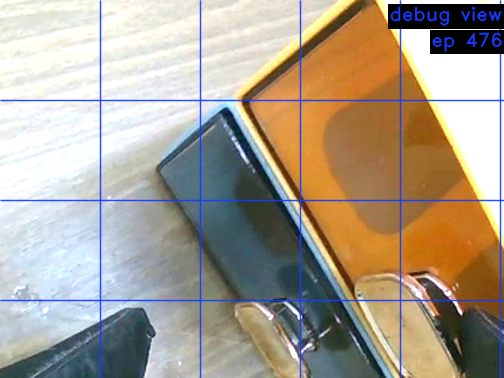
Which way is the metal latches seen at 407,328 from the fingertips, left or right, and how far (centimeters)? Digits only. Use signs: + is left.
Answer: -2.8
